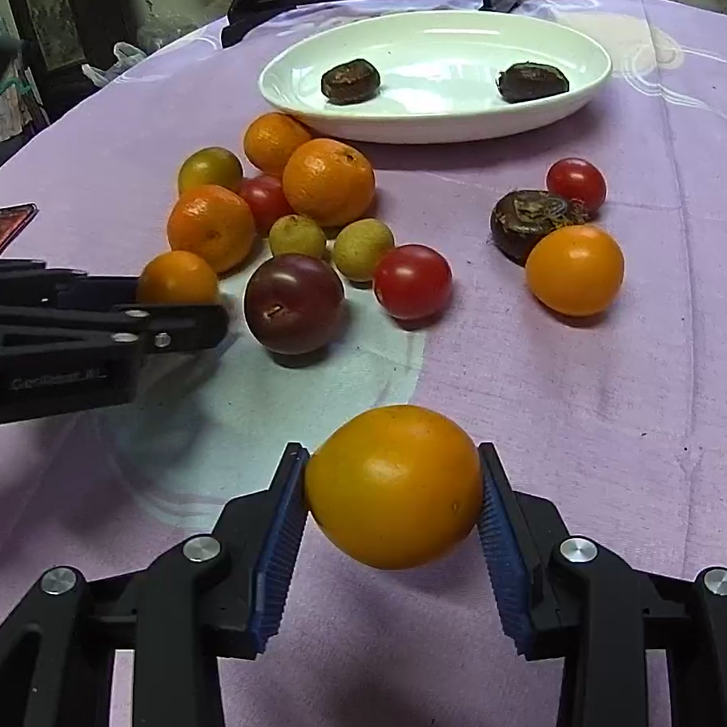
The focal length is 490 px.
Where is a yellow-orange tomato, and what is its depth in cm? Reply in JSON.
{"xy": [393, 488], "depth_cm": 9.3}
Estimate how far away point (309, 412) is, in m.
0.177
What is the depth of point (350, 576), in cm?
13.6
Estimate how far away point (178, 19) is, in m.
1.259
